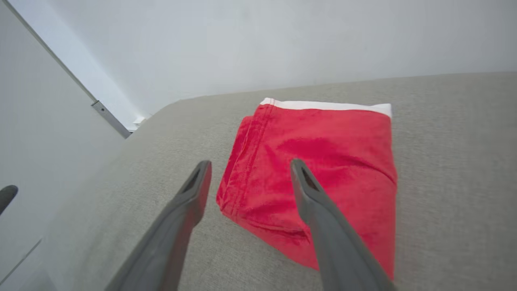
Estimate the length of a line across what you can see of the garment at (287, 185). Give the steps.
True span ~ 16.1 cm
Edge pixels: (221, 182), (396, 191)
Span in pixels = sqrt((396 - 221)**2 + (191 - 182)**2) = 175 px
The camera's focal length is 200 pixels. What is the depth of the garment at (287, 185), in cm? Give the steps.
Depth = focal length * true span / span in pixels = 200 * 16.1 / 175 = 18.4 cm
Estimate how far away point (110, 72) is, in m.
0.972
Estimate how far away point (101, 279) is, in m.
0.253
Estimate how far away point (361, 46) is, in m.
0.439
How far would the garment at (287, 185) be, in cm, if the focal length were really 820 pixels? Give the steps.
Depth = focal length * true span / span in pixels = 820 * 16.1 / 175 = 75.4 cm
